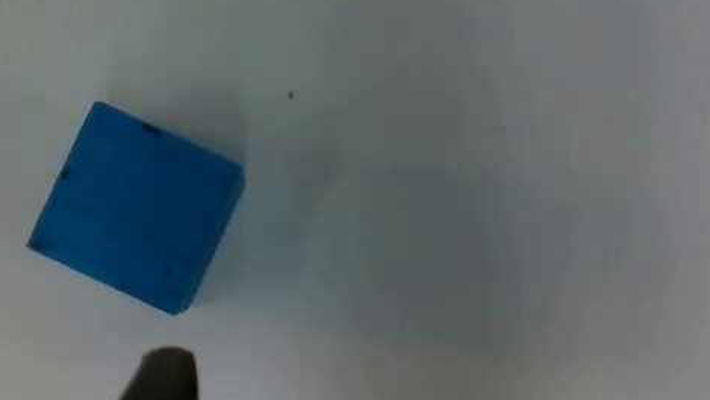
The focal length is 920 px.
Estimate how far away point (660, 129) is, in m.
0.319
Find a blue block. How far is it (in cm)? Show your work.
Pixel: (140, 205)
Opposite edges: (105, 282), (172, 134)
Apparent size = sqrt((172 - 105)^2 + (282 - 134)^2) = 162 px
Physical size ≈ 4.9 cm
Distance from the camera = focal length * physical size / apparent size = 920 * 4.9 / 162 = 27.8 cm
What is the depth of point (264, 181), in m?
0.326
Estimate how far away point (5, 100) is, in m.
0.335
